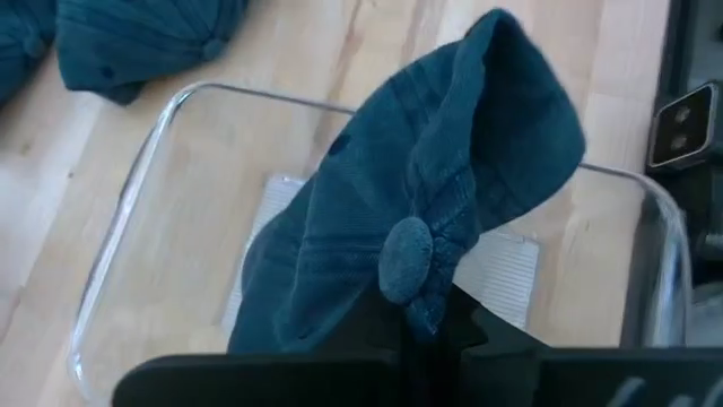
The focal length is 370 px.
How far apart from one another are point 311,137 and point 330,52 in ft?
0.24

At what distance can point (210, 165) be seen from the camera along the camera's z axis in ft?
0.93

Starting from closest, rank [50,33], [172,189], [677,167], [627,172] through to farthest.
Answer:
[677,167]
[627,172]
[172,189]
[50,33]

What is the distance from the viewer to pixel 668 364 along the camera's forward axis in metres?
0.03

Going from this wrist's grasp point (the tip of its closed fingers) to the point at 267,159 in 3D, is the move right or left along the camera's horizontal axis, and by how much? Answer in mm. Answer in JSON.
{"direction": "left", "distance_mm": 85}

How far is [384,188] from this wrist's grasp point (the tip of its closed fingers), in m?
0.03

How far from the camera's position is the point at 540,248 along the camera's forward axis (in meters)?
0.25

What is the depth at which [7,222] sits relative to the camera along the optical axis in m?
0.29

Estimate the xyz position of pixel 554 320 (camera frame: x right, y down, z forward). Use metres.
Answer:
(0.124, 0.074, 0.238)

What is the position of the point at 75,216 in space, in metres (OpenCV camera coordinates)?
(-0.229, 0.007, 0.287)

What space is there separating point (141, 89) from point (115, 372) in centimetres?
22.1

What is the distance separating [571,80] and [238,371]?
30.7cm

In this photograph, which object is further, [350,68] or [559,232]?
[350,68]

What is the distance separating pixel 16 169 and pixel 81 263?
0.11 metres

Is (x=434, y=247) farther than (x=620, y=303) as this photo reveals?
No

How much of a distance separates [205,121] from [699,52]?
374 mm

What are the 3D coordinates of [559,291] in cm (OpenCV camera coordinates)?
(13.0, 5.6, 24.1)

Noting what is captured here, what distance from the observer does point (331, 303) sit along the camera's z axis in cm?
11.3

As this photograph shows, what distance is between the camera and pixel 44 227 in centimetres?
28.8

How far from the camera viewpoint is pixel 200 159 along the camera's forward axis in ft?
0.94

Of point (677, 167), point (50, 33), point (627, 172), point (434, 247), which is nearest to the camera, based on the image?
point (434, 247)

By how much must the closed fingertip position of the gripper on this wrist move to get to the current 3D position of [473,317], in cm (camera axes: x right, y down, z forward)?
(1.0, 0.1, -4.1)

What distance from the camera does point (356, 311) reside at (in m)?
0.07

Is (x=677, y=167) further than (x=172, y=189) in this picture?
No

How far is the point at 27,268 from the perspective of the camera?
11.11 inches

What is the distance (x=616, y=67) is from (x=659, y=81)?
0.03m

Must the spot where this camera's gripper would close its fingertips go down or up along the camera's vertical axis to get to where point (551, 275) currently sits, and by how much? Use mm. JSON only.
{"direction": "down", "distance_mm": 26}
